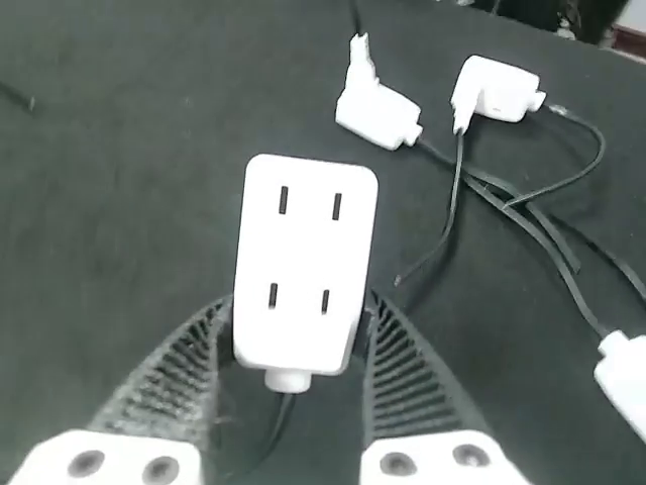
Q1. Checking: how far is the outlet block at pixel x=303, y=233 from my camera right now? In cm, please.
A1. 10.7

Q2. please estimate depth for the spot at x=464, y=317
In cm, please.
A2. 24.4

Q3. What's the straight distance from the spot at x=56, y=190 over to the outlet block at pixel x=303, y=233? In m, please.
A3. 0.247

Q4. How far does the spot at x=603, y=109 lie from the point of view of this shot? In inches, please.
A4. 12.6

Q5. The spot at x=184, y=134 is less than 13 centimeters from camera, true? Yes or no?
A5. No.

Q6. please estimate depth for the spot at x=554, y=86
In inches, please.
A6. 13.2

